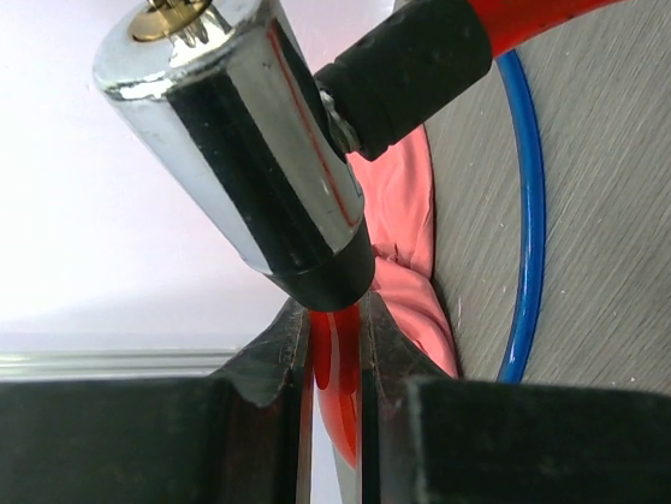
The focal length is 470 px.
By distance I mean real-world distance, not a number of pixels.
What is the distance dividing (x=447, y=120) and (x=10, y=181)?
55.9 cm

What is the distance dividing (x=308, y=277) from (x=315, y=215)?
0.014 m

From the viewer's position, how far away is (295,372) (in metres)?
0.084

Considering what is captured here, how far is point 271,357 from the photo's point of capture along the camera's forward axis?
90 millimetres

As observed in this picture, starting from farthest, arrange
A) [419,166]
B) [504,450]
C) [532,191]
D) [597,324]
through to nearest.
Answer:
[419,166] → [532,191] → [597,324] → [504,450]

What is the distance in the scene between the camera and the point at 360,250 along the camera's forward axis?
0.090 m

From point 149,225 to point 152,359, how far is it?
0.275m

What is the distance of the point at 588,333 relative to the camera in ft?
0.774

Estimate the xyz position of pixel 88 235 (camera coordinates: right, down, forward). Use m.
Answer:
(-0.355, -0.024, 0.677)

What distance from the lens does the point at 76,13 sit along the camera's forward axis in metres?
0.501

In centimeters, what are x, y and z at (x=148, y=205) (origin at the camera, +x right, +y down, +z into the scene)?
(-26.3, -6.6, 66.3)

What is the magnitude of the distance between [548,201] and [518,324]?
0.073 m

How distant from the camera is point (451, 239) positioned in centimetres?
37.7

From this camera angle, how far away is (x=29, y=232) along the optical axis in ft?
2.159

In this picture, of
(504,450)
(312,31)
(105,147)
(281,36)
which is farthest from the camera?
(105,147)

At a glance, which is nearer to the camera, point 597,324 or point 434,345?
point 597,324

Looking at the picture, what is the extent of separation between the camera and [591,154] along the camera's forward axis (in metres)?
0.238

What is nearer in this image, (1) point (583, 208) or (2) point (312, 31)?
(1) point (583, 208)

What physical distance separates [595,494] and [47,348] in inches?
36.88

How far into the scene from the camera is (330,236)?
0.266 ft

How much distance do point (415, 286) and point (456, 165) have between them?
10.3 cm

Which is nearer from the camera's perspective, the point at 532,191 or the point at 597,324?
the point at 597,324

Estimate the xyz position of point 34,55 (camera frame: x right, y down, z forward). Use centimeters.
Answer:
(-33.6, -21.9, 52.1)
